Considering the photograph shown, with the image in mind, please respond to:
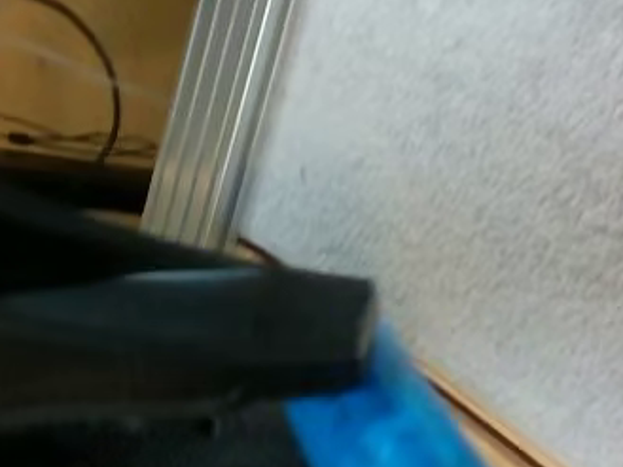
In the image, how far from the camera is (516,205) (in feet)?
1.487

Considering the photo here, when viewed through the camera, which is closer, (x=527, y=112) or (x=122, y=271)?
(x=122, y=271)

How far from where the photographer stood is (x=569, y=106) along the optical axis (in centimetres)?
43.5

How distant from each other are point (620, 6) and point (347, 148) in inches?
6.60

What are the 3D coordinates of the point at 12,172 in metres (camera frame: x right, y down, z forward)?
(-0.386, -0.078, 1.516)

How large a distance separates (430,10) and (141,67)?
5.778 feet

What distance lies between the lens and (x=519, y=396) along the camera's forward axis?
0.442 meters

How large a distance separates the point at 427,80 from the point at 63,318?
0.386m

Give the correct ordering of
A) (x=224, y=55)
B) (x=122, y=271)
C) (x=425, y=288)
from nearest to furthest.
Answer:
(x=122, y=271) → (x=425, y=288) → (x=224, y=55)

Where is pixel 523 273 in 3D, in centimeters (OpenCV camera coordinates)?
(8.3, 1.5, 44.7)

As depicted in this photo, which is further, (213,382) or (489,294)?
(489,294)

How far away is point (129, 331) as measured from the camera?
13.7cm

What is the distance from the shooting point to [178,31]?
7.061 feet

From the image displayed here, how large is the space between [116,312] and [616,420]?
0.298 m

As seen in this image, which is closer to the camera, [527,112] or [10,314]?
[10,314]

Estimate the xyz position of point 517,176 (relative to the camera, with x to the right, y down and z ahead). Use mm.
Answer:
(81, -22, 454)

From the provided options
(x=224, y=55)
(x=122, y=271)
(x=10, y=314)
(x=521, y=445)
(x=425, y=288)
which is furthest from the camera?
(x=224, y=55)

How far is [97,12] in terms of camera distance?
92.60 inches

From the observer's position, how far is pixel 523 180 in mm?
451

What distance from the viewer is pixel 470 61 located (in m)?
0.484

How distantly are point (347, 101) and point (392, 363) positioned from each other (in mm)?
419

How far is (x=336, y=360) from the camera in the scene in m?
0.135
